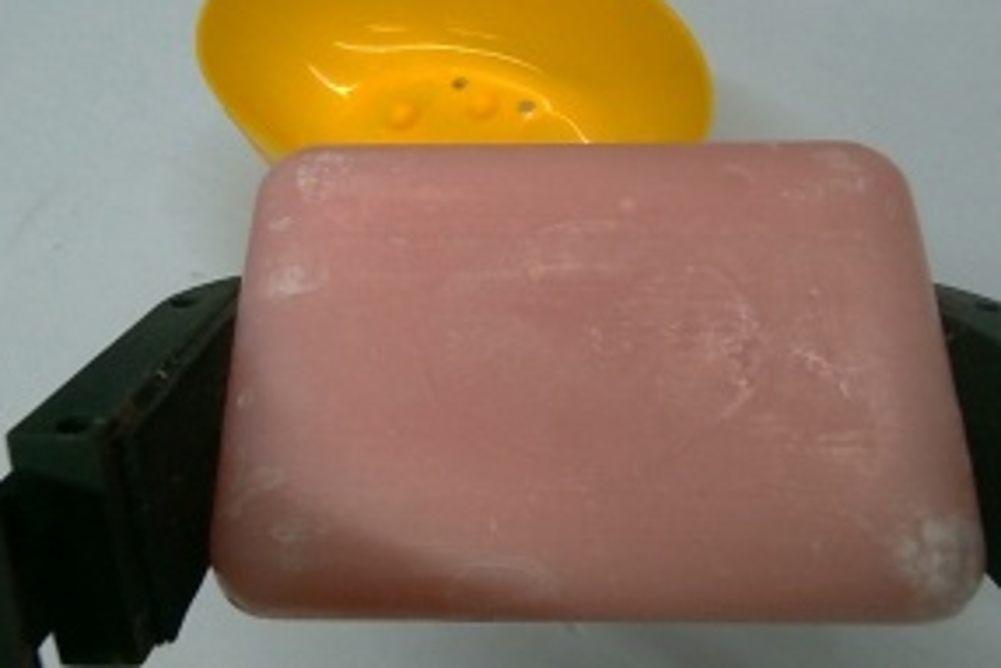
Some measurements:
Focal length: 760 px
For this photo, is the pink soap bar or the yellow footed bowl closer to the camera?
pink soap bar
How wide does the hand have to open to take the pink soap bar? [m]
0.046
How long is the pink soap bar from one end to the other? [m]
0.070
